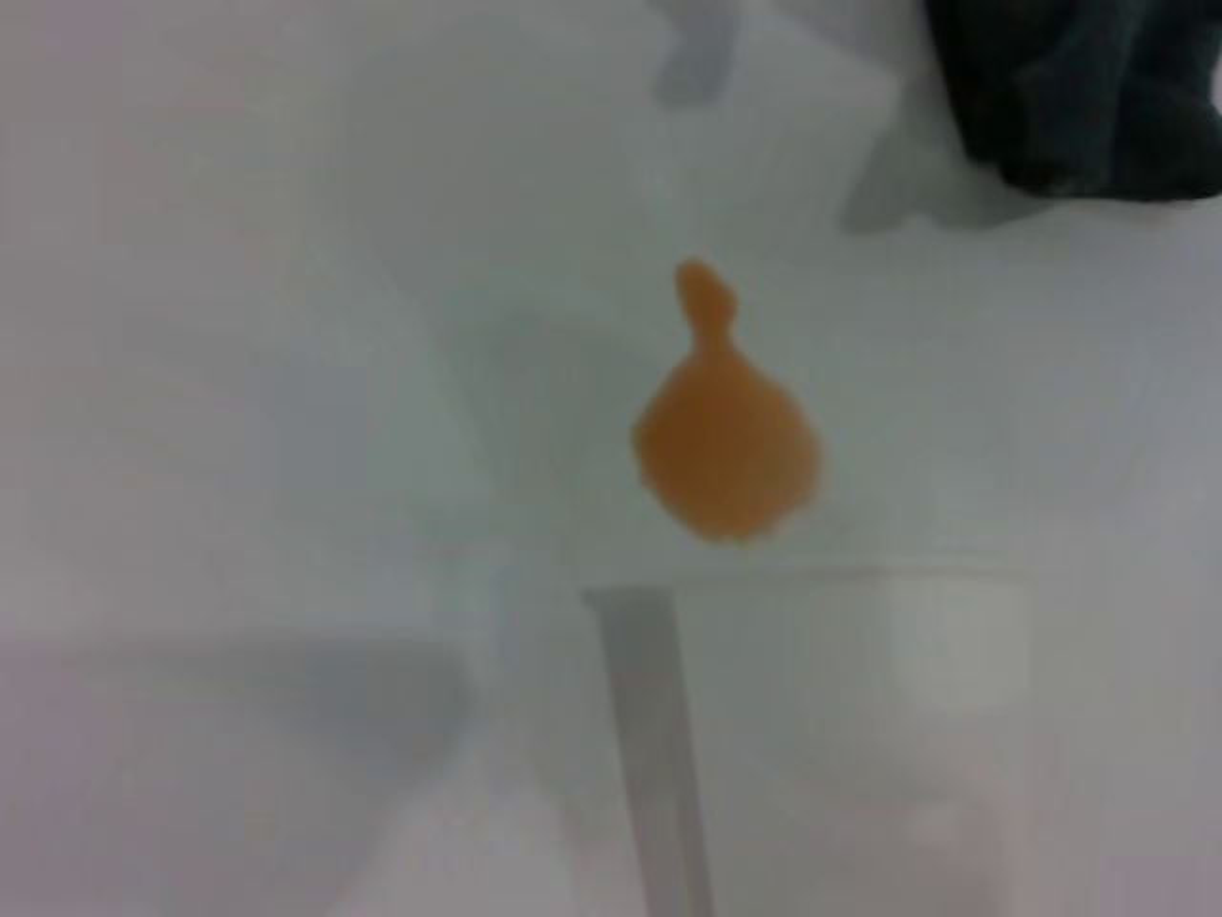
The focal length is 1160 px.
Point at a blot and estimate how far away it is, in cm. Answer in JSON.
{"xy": [722, 440], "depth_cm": 27.3}
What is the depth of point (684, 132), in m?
0.298
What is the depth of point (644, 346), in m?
0.278
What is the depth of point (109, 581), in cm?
24.4
